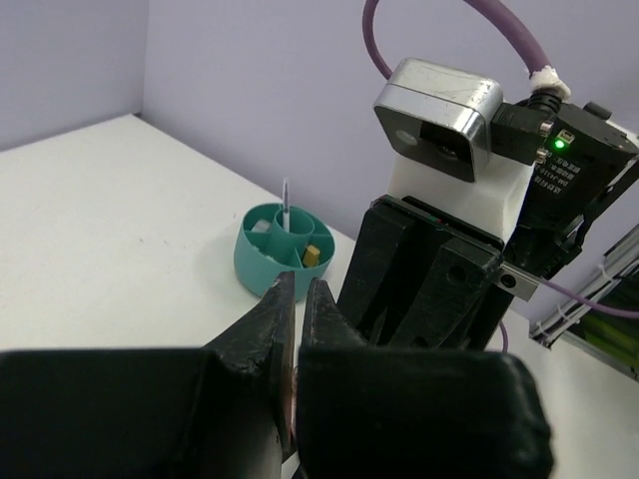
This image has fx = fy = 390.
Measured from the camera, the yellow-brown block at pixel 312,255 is 60.6 cm away.
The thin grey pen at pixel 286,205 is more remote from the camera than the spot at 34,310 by 12.6 cm.
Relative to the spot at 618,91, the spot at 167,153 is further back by 25.6 cm.
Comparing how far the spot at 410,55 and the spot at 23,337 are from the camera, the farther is the spot at 410,55.
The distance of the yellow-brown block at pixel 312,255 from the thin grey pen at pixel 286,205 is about 8.7 cm.
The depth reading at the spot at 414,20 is 61.4 cm.
